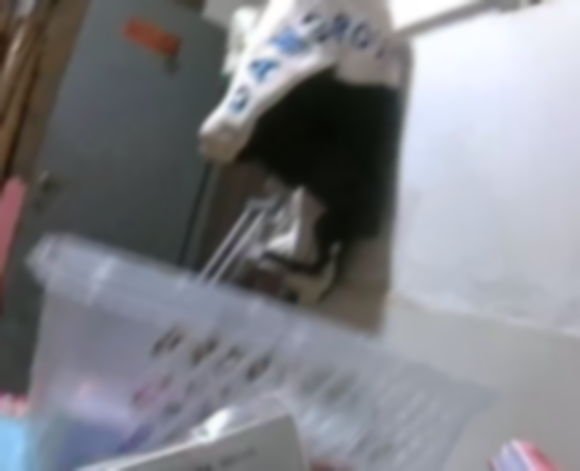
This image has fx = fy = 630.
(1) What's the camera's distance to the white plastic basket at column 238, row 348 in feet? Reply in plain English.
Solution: The distance from the camera to the white plastic basket at column 238, row 348 is 0.9 ft.
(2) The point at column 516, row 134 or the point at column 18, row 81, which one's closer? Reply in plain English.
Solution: Depth-wise, of the point at column 18, row 81 and the point at column 516, row 134, the nearer is the point at column 516, row 134.
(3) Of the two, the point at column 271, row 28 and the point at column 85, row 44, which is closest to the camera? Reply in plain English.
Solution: Measured from the camera, the closer of the point at column 271, row 28 and the point at column 85, row 44 is the point at column 271, row 28.
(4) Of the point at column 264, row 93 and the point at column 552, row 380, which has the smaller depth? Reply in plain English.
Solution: The nearer to the camera, of the point at column 264, row 93 and the point at column 552, row 380, is the point at column 552, row 380.
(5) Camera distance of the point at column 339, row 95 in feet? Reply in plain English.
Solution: Judging by eye, the point at column 339, row 95 is 4.8 ft from the camera.
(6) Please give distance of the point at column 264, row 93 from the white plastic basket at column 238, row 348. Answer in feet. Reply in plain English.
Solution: From the point at column 264, row 93 to the white plastic basket at column 238, row 348 it is 3.4 ft.
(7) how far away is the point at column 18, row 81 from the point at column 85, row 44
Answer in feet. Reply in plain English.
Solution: The estimated distance from the point at column 18, row 81 to the point at column 85, row 44 is 1.1 ft.
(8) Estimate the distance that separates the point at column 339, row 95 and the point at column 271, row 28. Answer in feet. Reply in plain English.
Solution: The direct distance between the point at column 339, row 95 and the point at column 271, row 28 works out to 0.8 ft.
